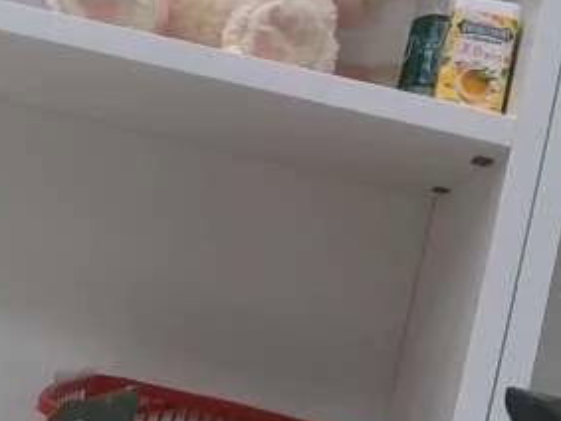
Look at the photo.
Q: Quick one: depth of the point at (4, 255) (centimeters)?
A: 68.0
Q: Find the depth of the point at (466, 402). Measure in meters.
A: 0.429
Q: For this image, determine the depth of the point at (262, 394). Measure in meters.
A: 0.666
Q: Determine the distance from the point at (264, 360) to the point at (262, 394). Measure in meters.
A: 0.029
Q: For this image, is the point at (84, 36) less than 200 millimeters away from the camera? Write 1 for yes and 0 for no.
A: 0
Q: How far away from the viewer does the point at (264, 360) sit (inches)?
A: 26.3
